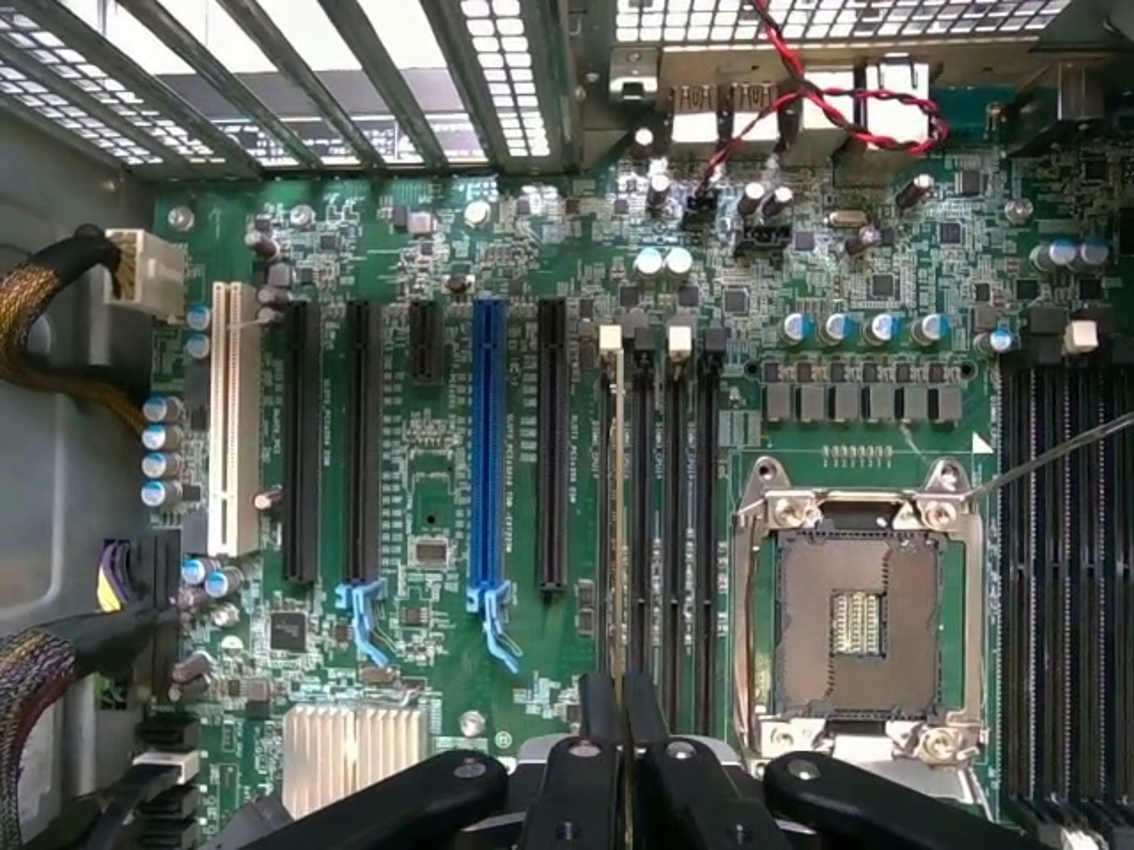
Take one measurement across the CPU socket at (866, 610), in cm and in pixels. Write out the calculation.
True size ≈ 7.8 cm
Edge pixels: (732, 610), (986, 610)
Apparent size = 986 − 732 = 254 px
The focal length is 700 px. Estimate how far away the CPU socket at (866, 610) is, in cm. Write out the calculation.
Depth = focal length × true size ÷ apparent size = 700 × 7.8 ÷ 254 = 21.5 cm
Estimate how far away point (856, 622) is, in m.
0.217
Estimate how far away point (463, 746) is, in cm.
22.5
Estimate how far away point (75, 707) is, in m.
0.217
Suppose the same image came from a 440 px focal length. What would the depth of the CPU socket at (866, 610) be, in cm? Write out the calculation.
Depth = focal length × true size ÷ apparent size = 440 × 7.8 ÷ 254 = 13.5 cm
